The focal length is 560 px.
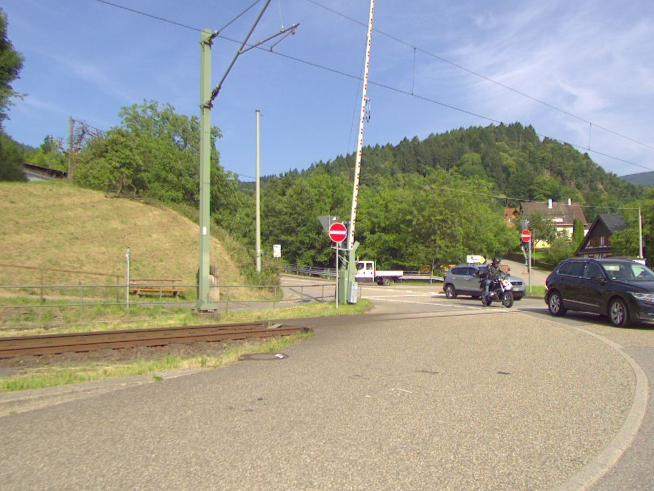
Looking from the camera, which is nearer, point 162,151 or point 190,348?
point 190,348

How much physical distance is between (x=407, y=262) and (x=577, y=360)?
57820 mm

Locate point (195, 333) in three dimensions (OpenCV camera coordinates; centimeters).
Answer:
(-283, 182, 1205)

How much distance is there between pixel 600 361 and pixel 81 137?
40.9 metres

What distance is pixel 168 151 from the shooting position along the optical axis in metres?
49.7

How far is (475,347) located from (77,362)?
6369 millimetres

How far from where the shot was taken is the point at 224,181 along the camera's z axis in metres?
52.2

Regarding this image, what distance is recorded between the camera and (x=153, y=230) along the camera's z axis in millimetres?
29247

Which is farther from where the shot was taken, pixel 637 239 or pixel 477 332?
pixel 637 239

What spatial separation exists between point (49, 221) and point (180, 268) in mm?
6373

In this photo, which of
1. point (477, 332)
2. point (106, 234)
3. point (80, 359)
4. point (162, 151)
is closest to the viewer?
point (80, 359)

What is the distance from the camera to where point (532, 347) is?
965 cm

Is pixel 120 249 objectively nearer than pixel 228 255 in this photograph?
Yes

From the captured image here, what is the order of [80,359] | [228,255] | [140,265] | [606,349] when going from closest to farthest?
1. [80,359]
2. [606,349]
3. [140,265]
4. [228,255]

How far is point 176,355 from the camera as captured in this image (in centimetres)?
846

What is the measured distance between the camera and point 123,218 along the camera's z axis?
29.5 meters

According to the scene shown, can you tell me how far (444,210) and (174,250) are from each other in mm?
36490

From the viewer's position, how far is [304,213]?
78013mm

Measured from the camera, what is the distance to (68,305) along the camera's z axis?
1511 centimetres

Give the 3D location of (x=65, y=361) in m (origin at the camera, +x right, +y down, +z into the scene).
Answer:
(-3.93, 1.68, 8.40)

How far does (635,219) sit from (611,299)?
6281cm

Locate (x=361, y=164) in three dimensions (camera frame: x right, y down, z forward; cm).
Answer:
(121, -275, 1997)

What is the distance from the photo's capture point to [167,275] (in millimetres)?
22639
